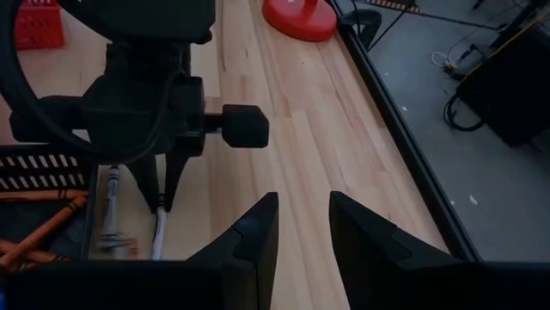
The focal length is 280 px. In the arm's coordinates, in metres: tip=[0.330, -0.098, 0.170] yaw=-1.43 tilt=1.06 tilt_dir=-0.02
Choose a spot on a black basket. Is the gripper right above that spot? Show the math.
Black basket: at (37, 169)
Spot straight below the gripper: (236, 300)
Error right in the picture ≈ -0.180 m
Error up in the picture ≈ 0.082 m
Picture right, in the arm's axes = (cos(yaw), sin(yaw)) = (cos(-1.43), sin(-1.43)) = (0.140, -0.990)
Picture up, in the arm's axes = (-sin(yaw), cos(yaw)) = (0.990, 0.140)
Move = error right · picture right + error up · picture up = -0.180 · (0.140, -0.990) + 0.082 · (0.990, 0.140) = (0.056, 0.190) m
Target = tip + move = (0.330, -0.098) + (0.056, 0.190) = (0.386, 0.092) m
Length of the move = √(0.056² + 0.190²) = 0.198 m
Lined up (within 0.02 m)? 0.198 ≥ 0.02, so no
